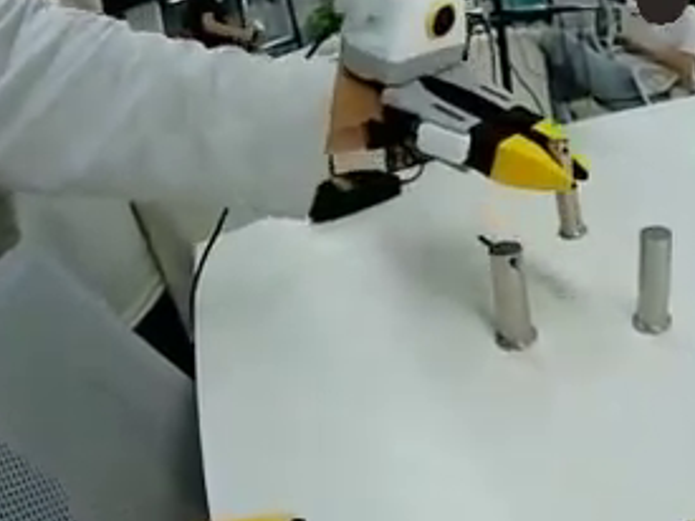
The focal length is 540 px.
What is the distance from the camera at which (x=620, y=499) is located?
0.641ft

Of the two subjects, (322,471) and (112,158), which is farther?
(112,158)

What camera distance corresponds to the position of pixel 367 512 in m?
0.234

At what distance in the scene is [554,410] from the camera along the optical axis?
256 millimetres

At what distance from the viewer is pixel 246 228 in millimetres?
630

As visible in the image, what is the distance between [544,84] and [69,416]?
7.503 ft

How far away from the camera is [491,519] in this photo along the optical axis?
0.210 m

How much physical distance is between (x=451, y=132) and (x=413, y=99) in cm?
3.7

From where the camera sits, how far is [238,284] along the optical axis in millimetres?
499

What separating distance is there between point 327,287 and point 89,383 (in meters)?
0.213

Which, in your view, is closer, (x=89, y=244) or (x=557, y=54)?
(x=89, y=244)

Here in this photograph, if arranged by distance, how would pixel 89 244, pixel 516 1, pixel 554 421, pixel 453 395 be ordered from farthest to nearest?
1. pixel 516 1
2. pixel 89 244
3. pixel 453 395
4. pixel 554 421

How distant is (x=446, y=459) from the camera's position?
0.821 feet

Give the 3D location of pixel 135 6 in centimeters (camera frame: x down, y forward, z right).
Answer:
(-268.8, 497.7, -238.7)

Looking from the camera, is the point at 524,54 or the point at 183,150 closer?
the point at 183,150

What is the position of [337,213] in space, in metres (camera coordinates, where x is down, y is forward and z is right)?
(-0.051, 0.581, -0.011)

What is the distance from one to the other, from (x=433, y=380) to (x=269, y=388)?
110 mm

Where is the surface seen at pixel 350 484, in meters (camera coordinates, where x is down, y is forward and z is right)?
(0.111, 0.253, -0.002)

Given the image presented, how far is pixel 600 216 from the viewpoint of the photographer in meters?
0.437

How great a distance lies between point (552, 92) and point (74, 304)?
2.259 metres

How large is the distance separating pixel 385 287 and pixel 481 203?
0.162m

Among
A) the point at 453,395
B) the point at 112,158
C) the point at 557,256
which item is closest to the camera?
the point at 453,395

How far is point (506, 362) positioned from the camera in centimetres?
30.1
